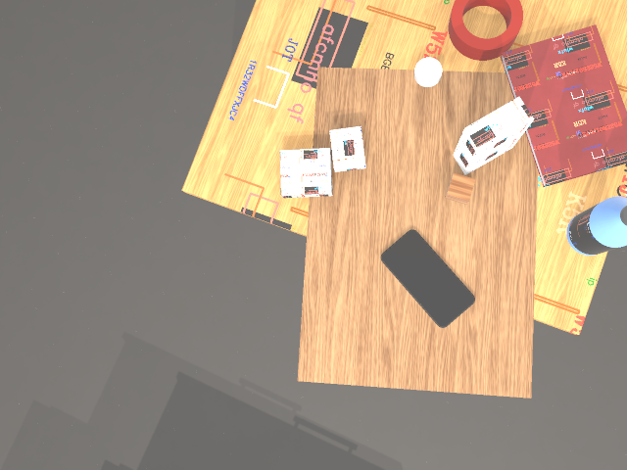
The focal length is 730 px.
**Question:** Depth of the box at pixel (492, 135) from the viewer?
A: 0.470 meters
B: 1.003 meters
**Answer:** B

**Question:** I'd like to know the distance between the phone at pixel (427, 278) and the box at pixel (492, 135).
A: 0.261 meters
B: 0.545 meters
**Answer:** A

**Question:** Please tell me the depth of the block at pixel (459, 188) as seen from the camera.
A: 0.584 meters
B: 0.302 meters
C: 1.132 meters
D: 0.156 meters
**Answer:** C

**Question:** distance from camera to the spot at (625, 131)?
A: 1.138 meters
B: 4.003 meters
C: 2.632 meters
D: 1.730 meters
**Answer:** A

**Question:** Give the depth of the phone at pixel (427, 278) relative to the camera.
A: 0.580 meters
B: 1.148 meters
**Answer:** B

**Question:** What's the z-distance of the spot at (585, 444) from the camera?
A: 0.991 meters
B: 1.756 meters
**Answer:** B

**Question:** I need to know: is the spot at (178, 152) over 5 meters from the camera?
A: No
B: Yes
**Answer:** A

